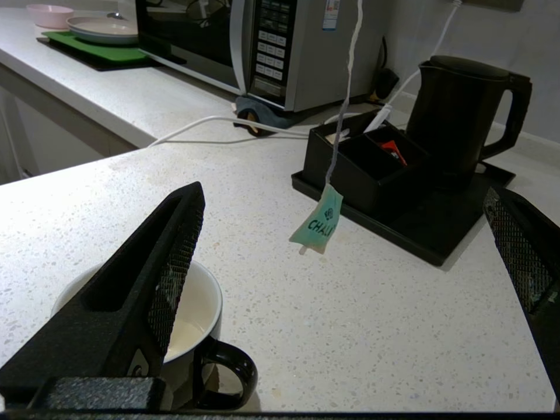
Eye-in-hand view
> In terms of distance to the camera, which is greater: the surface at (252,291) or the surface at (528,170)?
The surface at (528,170), it's more distant.
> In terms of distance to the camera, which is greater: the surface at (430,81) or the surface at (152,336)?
The surface at (430,81), it's more distant.
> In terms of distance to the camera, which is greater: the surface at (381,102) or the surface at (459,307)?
The surface at (381,102), it's more distant.
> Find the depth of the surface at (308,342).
That's 33.5 centimeters.
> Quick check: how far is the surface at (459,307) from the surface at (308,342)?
I get 17.4 centimeters.
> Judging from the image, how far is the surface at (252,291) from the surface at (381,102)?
It comes to 70.9 centimeters.
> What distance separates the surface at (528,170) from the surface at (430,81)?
It comes to 32.3 centimeters.
